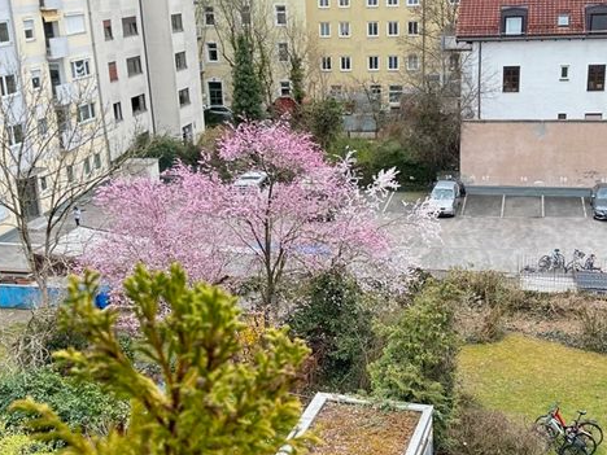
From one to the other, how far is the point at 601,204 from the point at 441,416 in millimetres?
21299

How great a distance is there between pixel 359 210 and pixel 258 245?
2.83 meters

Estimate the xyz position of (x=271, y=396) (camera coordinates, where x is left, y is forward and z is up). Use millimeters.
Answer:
(193, 5272, -1045)

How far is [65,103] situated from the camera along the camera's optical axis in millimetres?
37853

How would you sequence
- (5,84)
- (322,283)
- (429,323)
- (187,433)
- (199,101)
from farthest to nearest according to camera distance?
(199,101) → (5,84) → (322,283) → (429,323) → (187,433)

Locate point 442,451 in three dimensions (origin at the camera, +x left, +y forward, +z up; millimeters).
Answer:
(-2780, 16704, -4465)

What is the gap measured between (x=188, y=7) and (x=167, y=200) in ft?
88.6

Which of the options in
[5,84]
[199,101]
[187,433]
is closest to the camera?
[187,433]

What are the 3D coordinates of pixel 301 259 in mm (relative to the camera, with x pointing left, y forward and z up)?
(34, 22337, -854)

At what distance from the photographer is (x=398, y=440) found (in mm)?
15075

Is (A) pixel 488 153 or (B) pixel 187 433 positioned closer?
(B) pixel 187 433

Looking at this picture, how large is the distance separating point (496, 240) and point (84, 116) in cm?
2002

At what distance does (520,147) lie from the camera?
38579mm

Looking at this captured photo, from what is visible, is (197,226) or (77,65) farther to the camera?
(77,65)

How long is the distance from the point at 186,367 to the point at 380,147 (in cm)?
3718

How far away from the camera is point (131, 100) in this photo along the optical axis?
147ft

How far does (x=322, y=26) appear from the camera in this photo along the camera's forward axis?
57.1m

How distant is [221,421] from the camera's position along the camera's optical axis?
15.9 feet

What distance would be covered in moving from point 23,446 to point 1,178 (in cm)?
2153

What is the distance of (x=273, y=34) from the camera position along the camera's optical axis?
57.4m

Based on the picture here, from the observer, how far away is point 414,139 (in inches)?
1590

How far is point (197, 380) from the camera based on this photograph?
5.03m

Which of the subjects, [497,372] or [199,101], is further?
[199,101]
